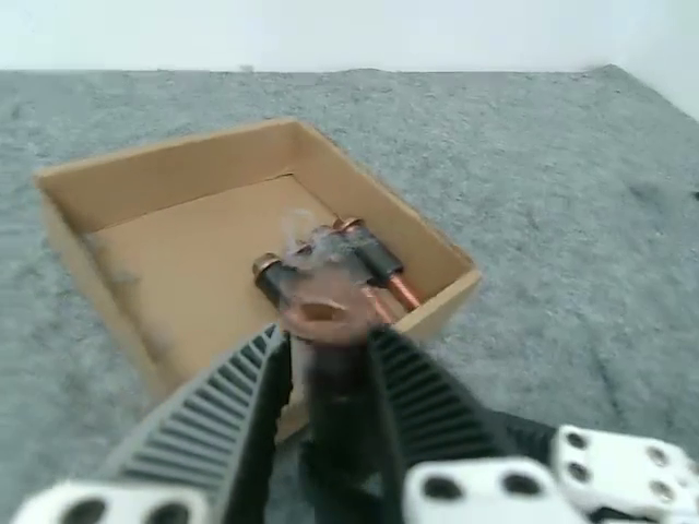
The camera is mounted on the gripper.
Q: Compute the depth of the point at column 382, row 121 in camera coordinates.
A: About 39.2 centimetres
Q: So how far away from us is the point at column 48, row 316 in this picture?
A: About 21.1 centimetres
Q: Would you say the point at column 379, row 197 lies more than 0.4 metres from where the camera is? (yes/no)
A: No
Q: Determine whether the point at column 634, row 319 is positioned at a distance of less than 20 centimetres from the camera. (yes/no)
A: No
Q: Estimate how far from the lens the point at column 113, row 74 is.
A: About 36.3 centimetres
